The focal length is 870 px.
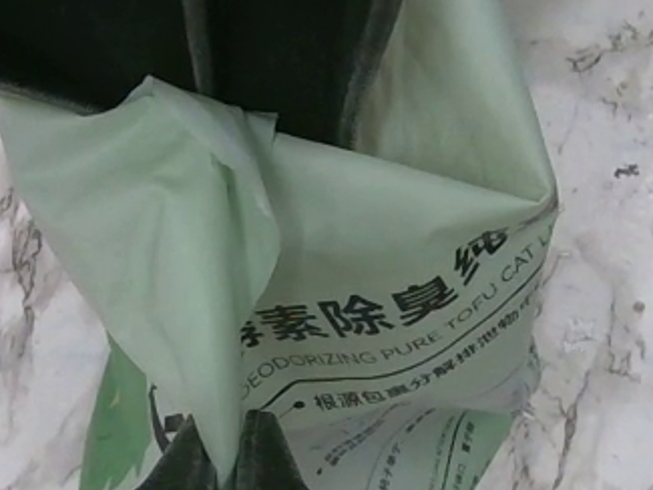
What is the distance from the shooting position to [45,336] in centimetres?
34.7

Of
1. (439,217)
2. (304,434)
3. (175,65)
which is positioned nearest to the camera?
(175,65)

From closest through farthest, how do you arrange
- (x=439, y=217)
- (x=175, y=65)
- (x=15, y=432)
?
(x=175, y=65)
(x=439, y=217)
(x=15, y=432)

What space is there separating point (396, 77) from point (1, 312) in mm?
247

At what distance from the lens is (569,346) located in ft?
1.127

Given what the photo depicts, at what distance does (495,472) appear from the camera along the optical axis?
337mm

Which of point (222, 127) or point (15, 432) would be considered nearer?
point (222, 127)

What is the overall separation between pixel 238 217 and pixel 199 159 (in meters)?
0.010

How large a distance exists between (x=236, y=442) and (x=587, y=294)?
25.2 cm

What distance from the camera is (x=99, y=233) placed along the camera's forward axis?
13.6 centimetres

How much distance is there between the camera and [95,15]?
0.115 metres

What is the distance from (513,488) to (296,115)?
0.242 meters

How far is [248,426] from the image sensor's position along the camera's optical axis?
13.2cm

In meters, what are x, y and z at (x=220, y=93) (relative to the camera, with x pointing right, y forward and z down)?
(-0.016, 0.131, -0.022)

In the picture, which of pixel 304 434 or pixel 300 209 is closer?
pixel 300 209

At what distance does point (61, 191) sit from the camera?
5.34 inches

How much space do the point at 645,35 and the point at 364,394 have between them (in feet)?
0.803

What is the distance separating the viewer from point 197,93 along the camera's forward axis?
130 mm

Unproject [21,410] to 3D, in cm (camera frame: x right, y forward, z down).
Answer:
(-12.4, 34.3, 6.7)

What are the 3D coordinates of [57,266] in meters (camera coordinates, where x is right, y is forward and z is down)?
(-0.110, 0.350, 0.009)

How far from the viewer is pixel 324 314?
157 mm

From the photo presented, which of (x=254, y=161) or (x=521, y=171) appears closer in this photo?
(x=254, y=161)

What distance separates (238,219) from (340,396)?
0.191 ft
